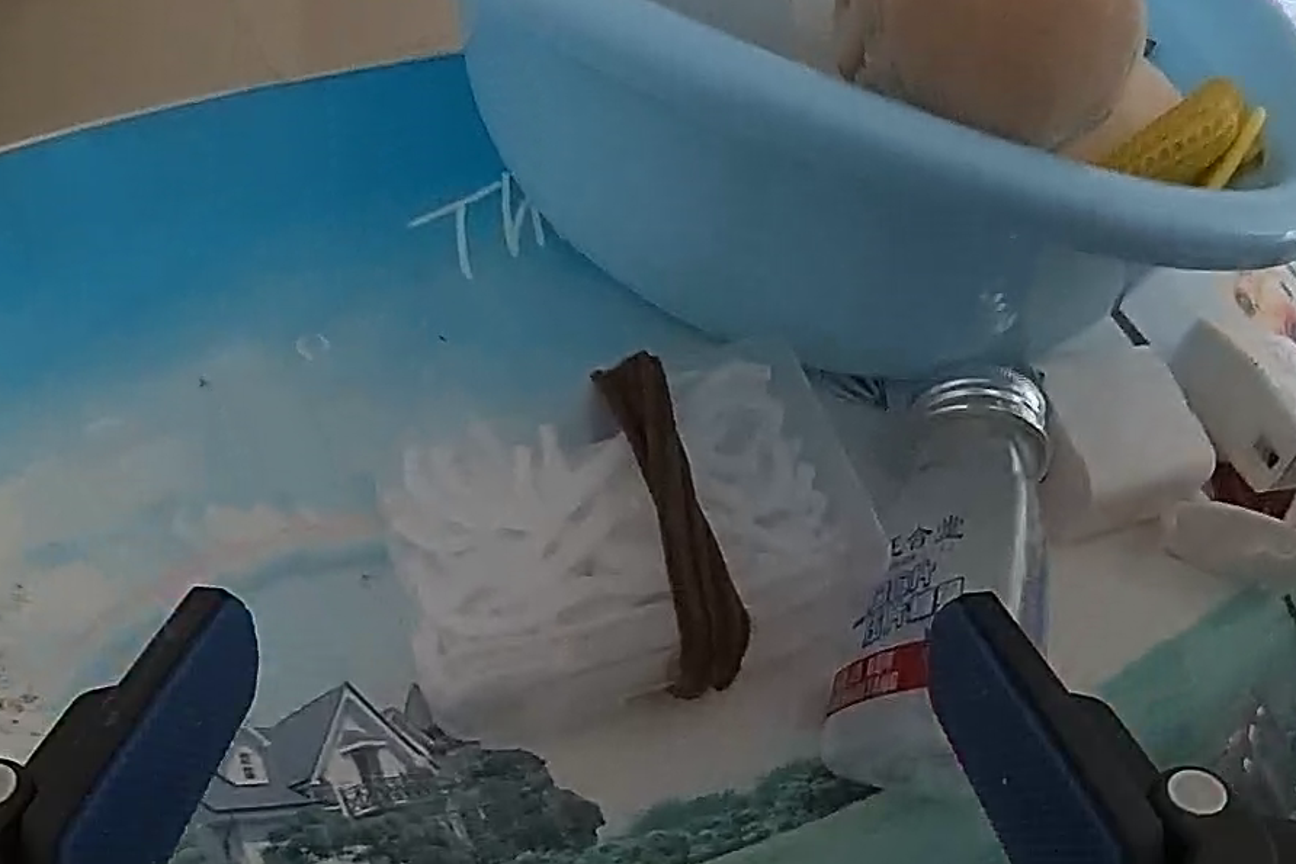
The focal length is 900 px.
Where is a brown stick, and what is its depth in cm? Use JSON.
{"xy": [715, 626], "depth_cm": 12.7}
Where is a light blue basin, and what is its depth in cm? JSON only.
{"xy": [756, 193], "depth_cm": 14.1}
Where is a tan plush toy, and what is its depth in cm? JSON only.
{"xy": [990, 5], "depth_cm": 10.3}
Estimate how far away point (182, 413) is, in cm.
17.4
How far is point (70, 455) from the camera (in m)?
0.16
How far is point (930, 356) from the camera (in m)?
0.17
